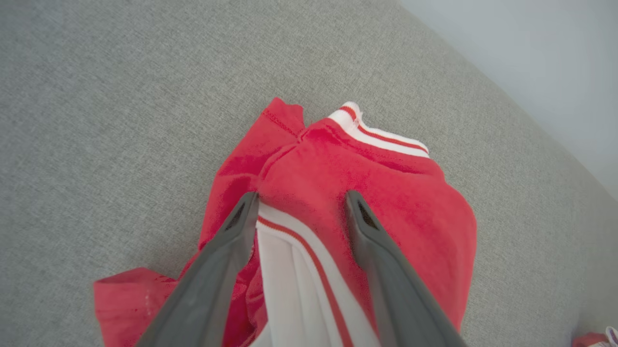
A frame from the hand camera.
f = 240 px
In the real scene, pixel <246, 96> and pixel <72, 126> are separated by 104 millimeters, point to point.
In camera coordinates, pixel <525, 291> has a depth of 193 millimeters.
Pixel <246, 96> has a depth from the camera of 156 millimeters.
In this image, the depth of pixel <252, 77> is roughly 158 millimeters.
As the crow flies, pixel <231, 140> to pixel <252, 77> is 47 millimeters.
